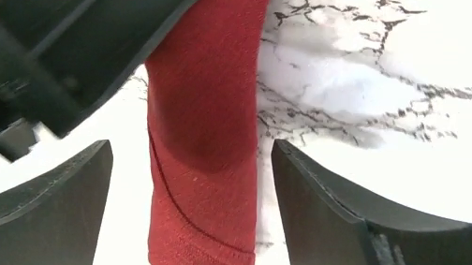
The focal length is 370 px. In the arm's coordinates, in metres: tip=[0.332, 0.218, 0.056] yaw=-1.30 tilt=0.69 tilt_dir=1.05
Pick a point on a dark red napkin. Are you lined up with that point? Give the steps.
Dark red napkin: pixel (201, 121)
Spot straight below the gripper: (190, 148)
Gap right in the image ≈ 0.006 m
Gap up in the image ≈ 0.013 m
Image right, in the arm's axes = (cos(yaw), sin(yaw)) = (cos(-1.30), sin(-1.30)) = (0.267, -0.964)
Image up, in the arm's axes = (-sin(yaw), cos(yaw)) = (0.964, 0.267)
Move = gap right · image right + gap up · image up = 0.006 · (0.267, -0.964) + 0.013 · (0.964, 0.267) = (0.014, -0.002) m
Goal = tip + move = (0.332, 0.218) + (0.014, -0.002) = (0.346, 0.216) m
Length of the move = √(0.014² + (-0.002)²) = 0.014 m
Lined up (within 0.02 m)? 0.014 < 0.02, so yes
